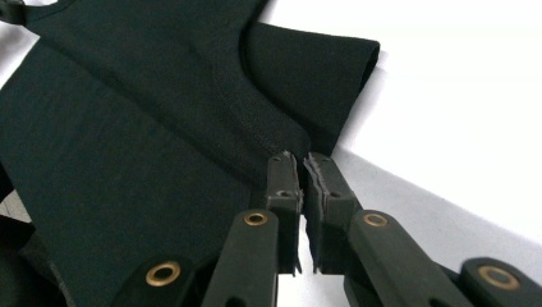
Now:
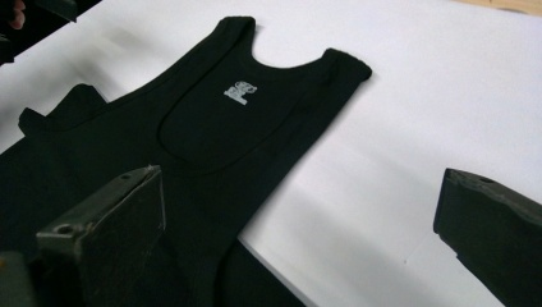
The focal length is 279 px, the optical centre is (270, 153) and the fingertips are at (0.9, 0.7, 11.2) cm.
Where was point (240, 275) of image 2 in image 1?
[262, 42]
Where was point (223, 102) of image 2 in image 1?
out of view
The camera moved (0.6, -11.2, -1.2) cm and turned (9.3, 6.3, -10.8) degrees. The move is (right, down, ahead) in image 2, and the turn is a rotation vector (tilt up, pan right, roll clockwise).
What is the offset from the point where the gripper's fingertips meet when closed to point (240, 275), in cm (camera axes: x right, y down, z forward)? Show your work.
Same point in image 1: (262, 42)
Lens distortion: small
Without the rotation = (262, 42) rotated by (-9.3, -6.3, 10.8) degrees = (248, 89)
Parallax in y = 89 - 275 = -186 px
Pixels from centre = 89 - 153 = -64 px
Depth = (focal length · move down - pixels from centre · move ahead) / parallax = (279 · (-11.2) - (-64) · (-1.2)) / (-186) = (-3124.8 - 76.8) / (-186) = -3201.6 / (-186) = 17.2 cm
Right of the camera = (x - centre x) · depth / focal length = (240 - 270) · 17.2 / 279 = -1.8 cm
Down from the camera = (y - centre y) · depth / focal length = (275 - 153) · 17.2 / 279 = 7.5 cm
Offset = (right, down, depth) - fingertips = (-1.8, 7.5, 17.2) - (0.9, 0.7, 11.2) = (-2.7, 6.8, 6.0) cm
Between the fingers? no
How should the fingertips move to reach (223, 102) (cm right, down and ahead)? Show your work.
Same point in image 1: out of view, so can't triangulate
Depth by eye ≈ 26.9 cm
Right of the camera = (x - centre x) · depth / focal length = (223 - 270) · 26.9 / 279 = -4.5 cm
Down from the camera = (y - centre y) · depth / focal length = (102 - 153) · 26.9 / 279 = -4.9 cm
Offset = (right, down, depth) - fingertips = (-4.5, -4.9, 26.9) - (0.9, 0.7, 11.2) = (-5.4, -5.6, 15.7) cm
Between the fingers? no
